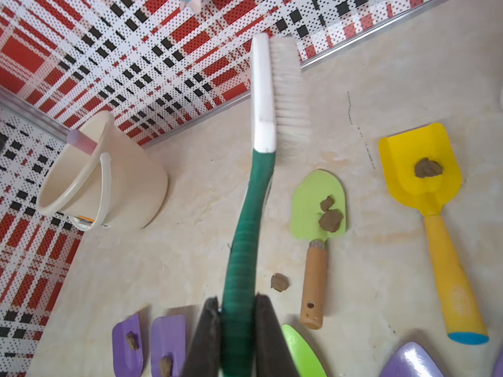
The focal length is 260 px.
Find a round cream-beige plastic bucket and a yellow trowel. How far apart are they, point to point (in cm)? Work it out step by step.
Round cream-beige plastic bucket: pixel (106, 187), depth ≈ 44.4 cm
Yellow trowel: pixel (425, 193), depth ≈ 28.1 cm
Offset across the image ≈ 43.0 cm
Depth offset = 44.4 - 28.1 = 16.3 cm
Distance = √(offset across the image² + depth offset²) = √(43.0² + 16.3²) = 46.0 cm
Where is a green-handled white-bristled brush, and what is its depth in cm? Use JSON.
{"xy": [282, 125], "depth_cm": 12.6}
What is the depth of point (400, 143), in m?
0.310
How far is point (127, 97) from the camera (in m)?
0.694
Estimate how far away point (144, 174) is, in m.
0.530
